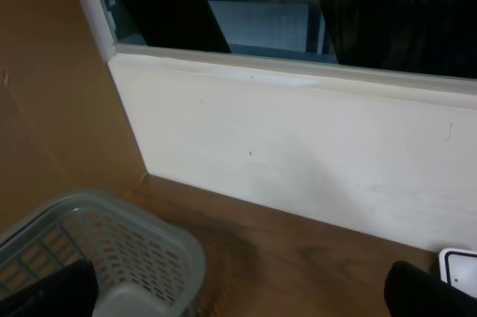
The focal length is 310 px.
[request] How much more must the gripper move forward for its fingers to be level with the grey plastic basket at (146, 254)? Use mm. No need to be exact. Just the number.
[reply] 319
[request] What is the lateral distance, with direction, from the gripper tips to the grey plastic basket at (146, 254)? Use mm. No need to be exact. Just the number. Count right as positive.
[reply] -154
